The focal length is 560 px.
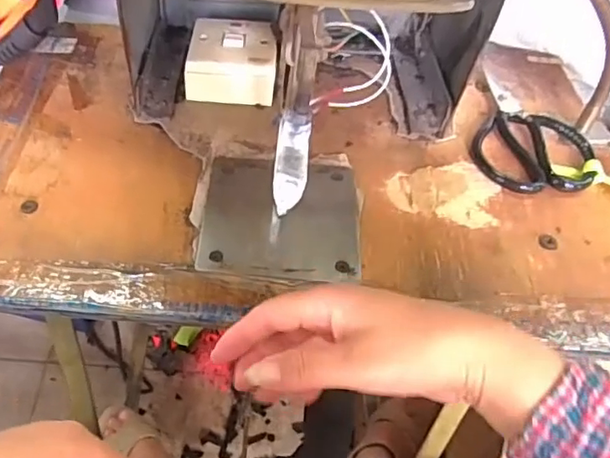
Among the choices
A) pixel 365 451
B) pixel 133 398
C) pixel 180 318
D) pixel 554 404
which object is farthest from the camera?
pixel 133 398

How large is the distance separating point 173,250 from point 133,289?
0.05 meters

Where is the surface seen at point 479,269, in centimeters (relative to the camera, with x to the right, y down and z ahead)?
(13.1, 3.2, 45.6)

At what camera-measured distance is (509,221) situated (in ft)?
1.63

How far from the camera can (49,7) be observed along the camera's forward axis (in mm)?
484

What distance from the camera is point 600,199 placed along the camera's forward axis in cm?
52.7

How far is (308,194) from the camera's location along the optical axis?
0.49 meters

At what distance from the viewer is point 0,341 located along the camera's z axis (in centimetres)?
113.9

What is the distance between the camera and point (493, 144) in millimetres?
562

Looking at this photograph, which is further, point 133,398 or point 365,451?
point 133,398

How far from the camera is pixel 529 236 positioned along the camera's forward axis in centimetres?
48.8

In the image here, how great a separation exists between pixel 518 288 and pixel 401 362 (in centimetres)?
19.4

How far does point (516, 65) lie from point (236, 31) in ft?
1.04

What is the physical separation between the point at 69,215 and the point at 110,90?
17.9 cm

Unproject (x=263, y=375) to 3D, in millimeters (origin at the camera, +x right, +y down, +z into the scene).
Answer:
(-24, 80, 306)

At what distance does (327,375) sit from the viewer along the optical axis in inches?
11.70

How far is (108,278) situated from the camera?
1.324ft

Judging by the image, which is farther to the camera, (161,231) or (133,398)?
(133,398)

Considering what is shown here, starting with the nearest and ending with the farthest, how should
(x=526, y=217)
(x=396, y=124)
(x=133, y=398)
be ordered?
1. (x=526, y=217)
2. (x=396, y=124)
3. (x=133, y=398)

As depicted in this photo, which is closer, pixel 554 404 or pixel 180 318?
pixel 554 404

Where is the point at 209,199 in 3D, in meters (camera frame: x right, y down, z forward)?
(-0.082, -0.025, 0.468)

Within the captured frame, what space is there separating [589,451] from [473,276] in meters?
0.19

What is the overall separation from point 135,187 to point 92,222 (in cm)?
5.1
